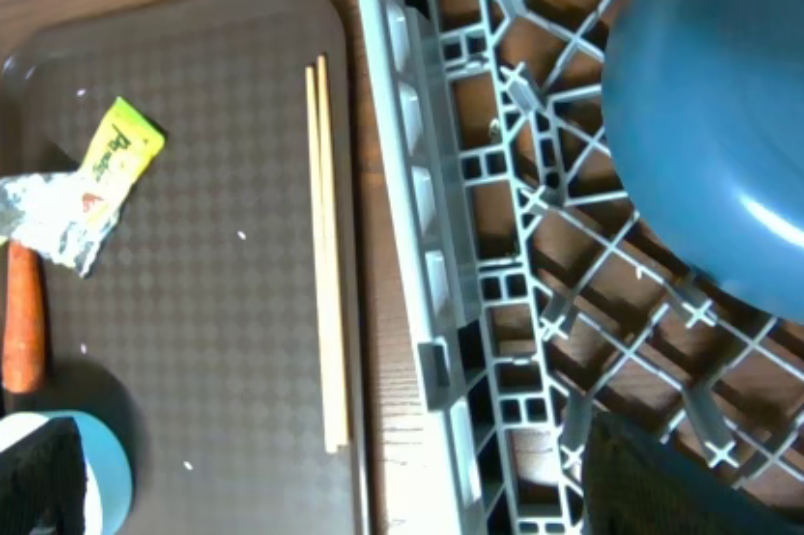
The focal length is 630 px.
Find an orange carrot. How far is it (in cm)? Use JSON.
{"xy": [26, 298], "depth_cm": 47.5}
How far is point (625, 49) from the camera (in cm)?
24.6
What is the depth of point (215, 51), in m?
0.42
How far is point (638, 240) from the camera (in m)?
0.32
